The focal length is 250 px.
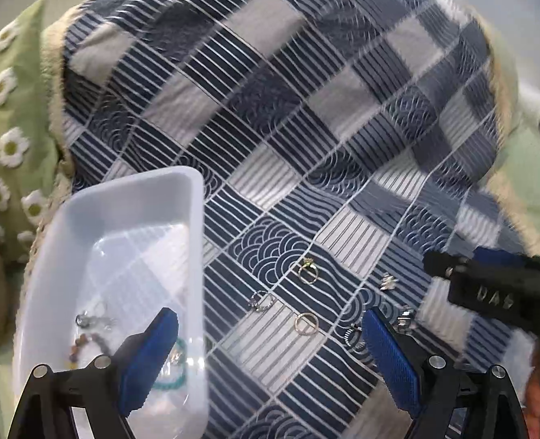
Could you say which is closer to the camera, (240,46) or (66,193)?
(240,46)

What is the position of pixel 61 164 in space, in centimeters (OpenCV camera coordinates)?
(-28.9, -8.5, 25.4)

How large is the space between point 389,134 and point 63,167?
1.507ft

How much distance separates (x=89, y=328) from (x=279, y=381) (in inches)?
8.59

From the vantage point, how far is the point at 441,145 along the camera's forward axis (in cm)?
31.8

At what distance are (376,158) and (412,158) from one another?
0.213 ft

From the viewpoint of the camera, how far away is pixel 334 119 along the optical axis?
301mm

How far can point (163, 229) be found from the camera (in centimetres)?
30.2

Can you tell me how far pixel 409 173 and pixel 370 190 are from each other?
8.3 cm

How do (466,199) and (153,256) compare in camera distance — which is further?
(466,199)

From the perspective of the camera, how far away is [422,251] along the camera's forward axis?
0.884ft

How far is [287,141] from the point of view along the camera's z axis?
0.316 m

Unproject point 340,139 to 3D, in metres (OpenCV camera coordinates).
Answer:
(0.094, -0.108, 0.314)

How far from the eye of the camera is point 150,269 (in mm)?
265

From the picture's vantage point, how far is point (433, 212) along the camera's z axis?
11.54 inches

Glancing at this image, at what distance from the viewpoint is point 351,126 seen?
0.305m

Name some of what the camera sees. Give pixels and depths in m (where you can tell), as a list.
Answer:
- brown bead bracelet [82,342]
- silver charm [388,282]: 0.246 m
- gold ring [307,271]
- sparkly ring [259,300]
- turquoise bead bracelet [170,384]
- plain ring [307,323]

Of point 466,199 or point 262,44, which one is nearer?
point 262,44
